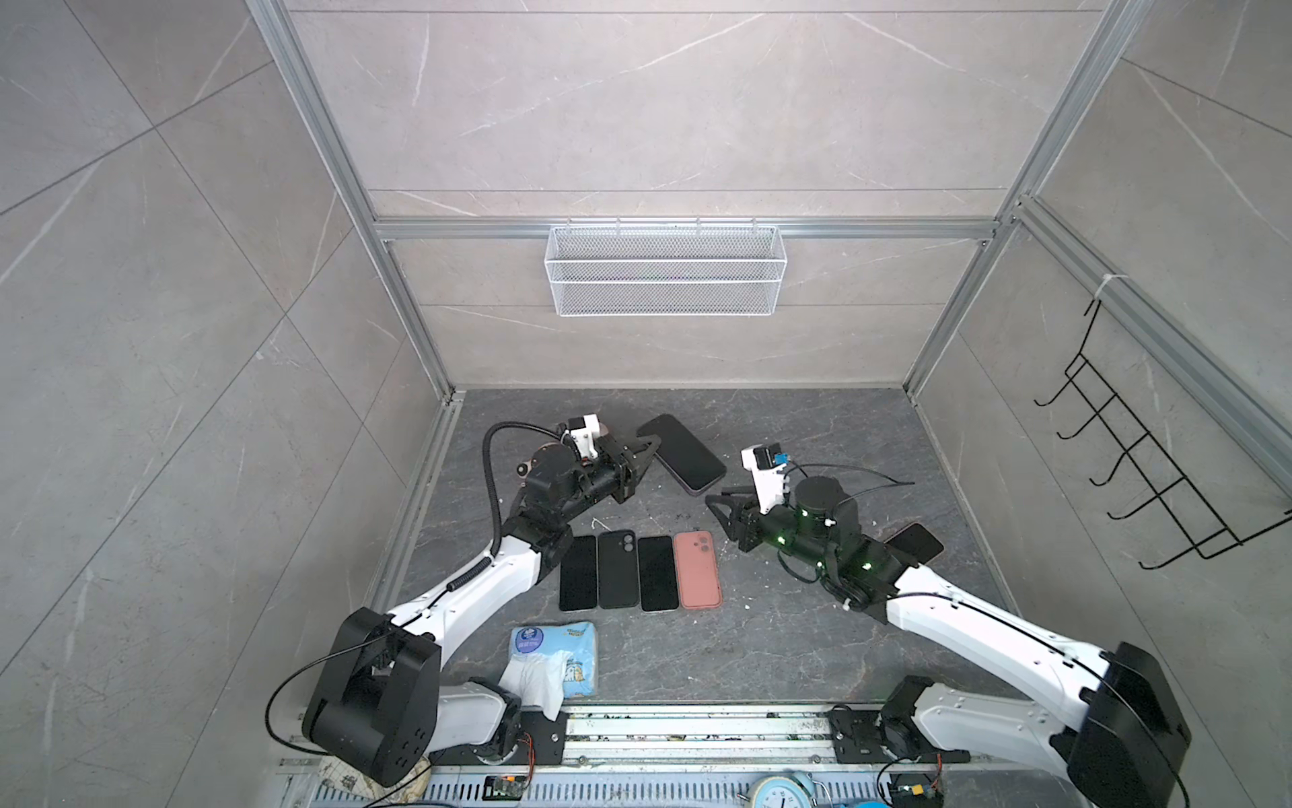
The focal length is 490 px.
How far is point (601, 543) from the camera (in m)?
0.959
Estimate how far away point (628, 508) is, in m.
1.013
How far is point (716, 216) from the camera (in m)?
0.933
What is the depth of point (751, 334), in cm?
114.4
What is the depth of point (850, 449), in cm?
111.8
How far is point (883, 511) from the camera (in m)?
1.016
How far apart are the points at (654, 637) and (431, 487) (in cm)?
58.0
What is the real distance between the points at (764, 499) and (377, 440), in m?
0.767
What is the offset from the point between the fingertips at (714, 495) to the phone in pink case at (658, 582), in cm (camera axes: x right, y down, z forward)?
-8.7, 17.8, 13.8
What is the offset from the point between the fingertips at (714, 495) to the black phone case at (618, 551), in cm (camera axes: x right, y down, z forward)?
-16.5, 13.3, 18.7
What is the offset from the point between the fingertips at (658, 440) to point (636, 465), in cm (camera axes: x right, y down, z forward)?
-3.2, 3.5, -6.1
